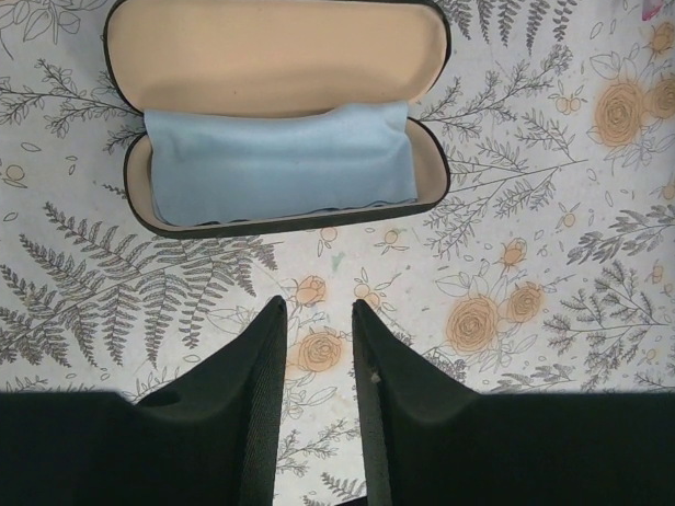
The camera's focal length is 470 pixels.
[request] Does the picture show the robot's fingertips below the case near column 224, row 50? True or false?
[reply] True
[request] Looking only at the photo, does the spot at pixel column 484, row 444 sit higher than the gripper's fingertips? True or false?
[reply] False
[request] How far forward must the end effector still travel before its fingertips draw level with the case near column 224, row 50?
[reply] ~0.132 metres
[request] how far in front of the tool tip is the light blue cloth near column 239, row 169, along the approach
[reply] ~0.105 metres
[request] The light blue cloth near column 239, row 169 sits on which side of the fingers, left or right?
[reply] Left
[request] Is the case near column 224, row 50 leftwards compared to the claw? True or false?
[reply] True
